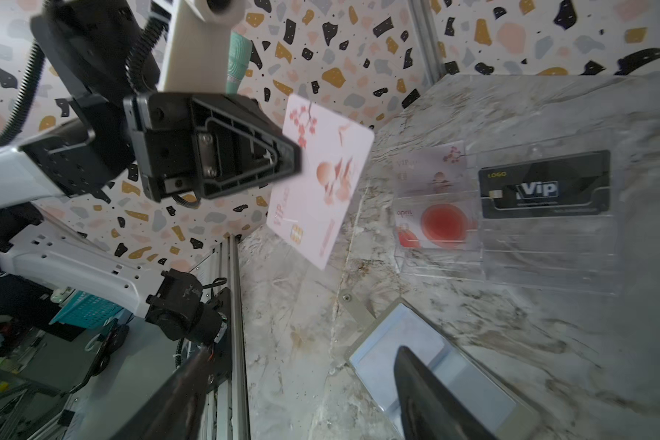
> Determine whether the pinkish card is within 5 cm of the end-effector fingertips.
No
